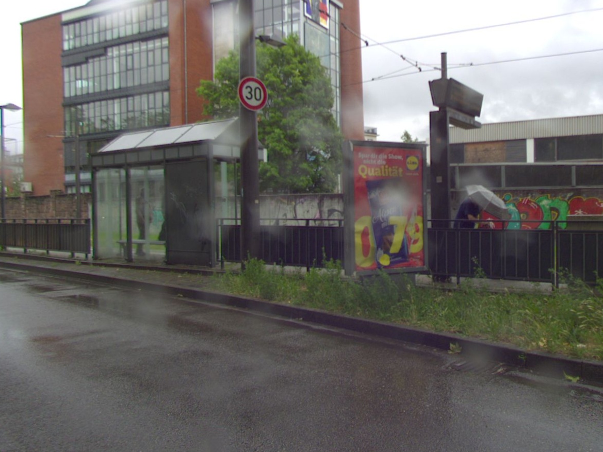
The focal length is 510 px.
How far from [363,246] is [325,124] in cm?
2766

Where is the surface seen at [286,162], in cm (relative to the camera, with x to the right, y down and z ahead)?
(-86, -382, 3199)

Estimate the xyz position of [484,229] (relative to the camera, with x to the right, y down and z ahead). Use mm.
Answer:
(2697, 56, 7354)

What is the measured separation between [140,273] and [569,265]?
8634 mm

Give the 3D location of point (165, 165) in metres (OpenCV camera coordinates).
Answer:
(-3.59, -1.59, 14.23)

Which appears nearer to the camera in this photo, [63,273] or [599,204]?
[63,273]

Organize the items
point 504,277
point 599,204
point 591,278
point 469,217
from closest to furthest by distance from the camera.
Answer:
point 591,278 < point 504,277 < point 469,217 < point 599,204

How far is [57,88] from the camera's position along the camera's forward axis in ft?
152

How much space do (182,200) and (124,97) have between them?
33529 millimetres

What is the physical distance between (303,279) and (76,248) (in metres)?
8.47

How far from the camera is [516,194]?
52.7 ft

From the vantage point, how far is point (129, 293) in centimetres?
1036

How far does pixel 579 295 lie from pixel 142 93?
39.1 meters

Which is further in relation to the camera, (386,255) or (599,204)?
(599,204)

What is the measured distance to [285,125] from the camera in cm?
3164

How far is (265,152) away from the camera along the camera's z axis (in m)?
12.1

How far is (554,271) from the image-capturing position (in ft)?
22.2

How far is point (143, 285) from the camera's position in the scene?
10.3 metres

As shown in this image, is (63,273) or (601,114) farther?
(601,114)

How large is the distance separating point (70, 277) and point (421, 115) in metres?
9.04

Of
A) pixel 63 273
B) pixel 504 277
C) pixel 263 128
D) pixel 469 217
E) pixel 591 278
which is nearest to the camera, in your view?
pixel 591 278

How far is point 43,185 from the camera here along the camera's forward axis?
47.7 m

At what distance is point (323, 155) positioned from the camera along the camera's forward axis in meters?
38.7
